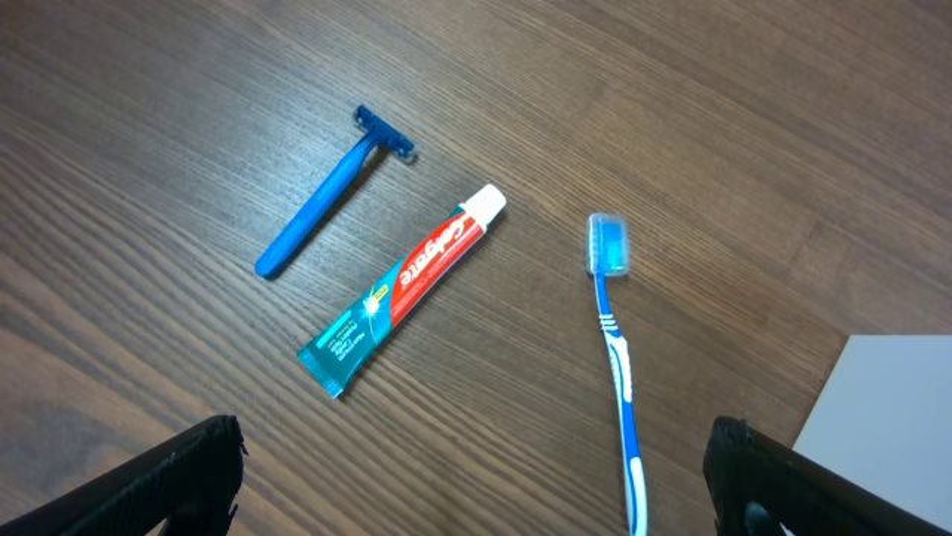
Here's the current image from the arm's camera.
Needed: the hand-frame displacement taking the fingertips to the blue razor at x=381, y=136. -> 5.5 cm left, 1.8 cm up, 21.4 cm forward
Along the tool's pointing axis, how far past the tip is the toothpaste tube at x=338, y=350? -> about 14.5 cm
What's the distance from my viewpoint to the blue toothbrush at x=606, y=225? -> about 28.4 cm
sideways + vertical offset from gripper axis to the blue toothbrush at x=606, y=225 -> 7.6 cm right, 3.0 cm down
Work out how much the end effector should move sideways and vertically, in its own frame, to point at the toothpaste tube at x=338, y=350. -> 7.5 cm left, 8.2 cm down
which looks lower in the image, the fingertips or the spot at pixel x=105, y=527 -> the spot at pixel x=105, y=527
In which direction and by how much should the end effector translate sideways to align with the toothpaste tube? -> 7.5 cm left
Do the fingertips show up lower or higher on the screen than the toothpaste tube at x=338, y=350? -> lower
